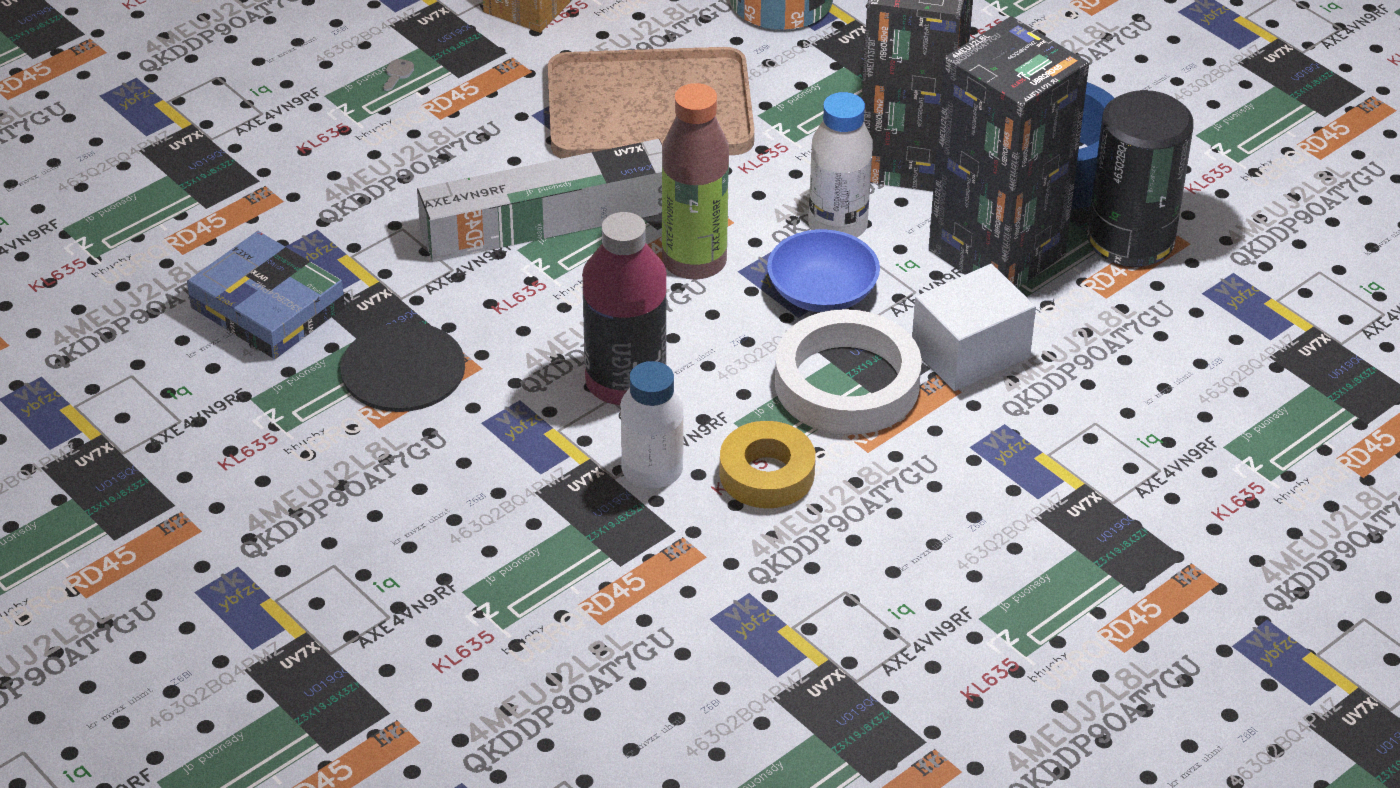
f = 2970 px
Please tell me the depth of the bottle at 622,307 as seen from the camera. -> 6.7 ft
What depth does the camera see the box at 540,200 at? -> 7.3 ft
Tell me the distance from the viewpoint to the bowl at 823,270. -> 7.3 ft
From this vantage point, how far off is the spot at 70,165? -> 7.5 ft
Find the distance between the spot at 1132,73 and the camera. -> 7.8 ft
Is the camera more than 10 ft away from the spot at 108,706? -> nope
